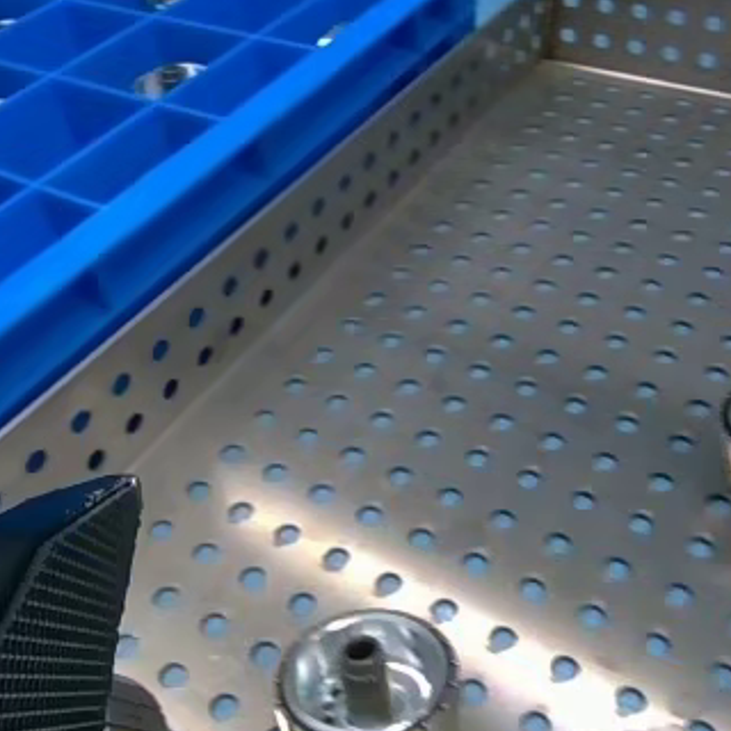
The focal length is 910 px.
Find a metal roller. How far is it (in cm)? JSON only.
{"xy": [371, 679], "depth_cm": 18.6}
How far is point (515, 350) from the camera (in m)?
0.296
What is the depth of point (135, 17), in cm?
39.4
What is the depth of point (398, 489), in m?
0.260
